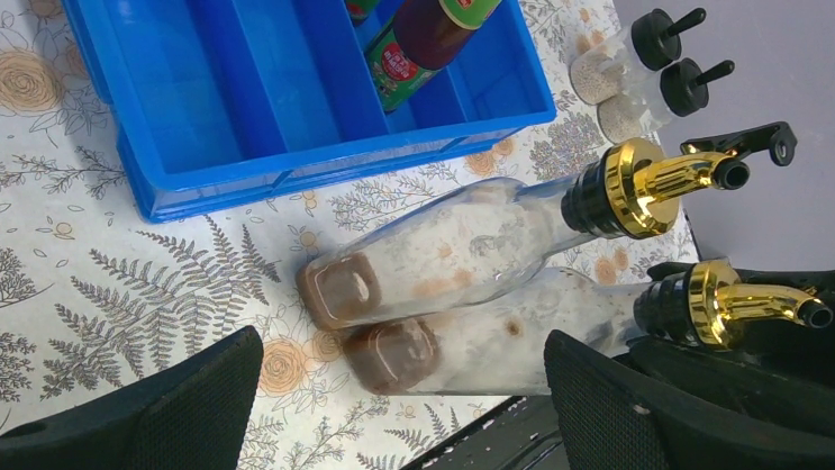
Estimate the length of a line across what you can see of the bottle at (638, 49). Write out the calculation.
Actual size ~ 6.2 cm
Edges: (625, 27), (653, 73)
Apparent size = sqrt((653 - 625)**2 + (73 - 27)**2) = 54 px
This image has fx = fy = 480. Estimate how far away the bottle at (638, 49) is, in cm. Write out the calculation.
Depth = focal length * actual size / apparent size = 480 * 6.2 / 54 = 55.1 cm
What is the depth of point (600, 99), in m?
0.612
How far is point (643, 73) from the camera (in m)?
0.557
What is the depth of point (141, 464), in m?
0.080
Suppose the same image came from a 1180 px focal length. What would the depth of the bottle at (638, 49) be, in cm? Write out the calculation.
Depth = focal length * actual size / apparent size = 1180 * 6.2 / 54 = 135.5 cm
